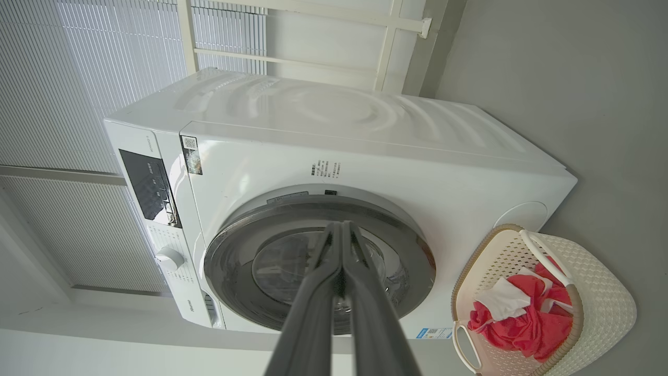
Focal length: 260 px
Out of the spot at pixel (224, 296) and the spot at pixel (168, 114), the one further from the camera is the spot at pixel (224, 296).
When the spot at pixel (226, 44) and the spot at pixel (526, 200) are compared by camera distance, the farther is the spot at pixel (226, 44).
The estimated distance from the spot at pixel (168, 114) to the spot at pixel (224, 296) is 15.2in.
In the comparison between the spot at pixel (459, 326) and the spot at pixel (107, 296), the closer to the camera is the spot at pixel (459, 326).
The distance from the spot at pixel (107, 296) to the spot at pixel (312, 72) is 94.0in.
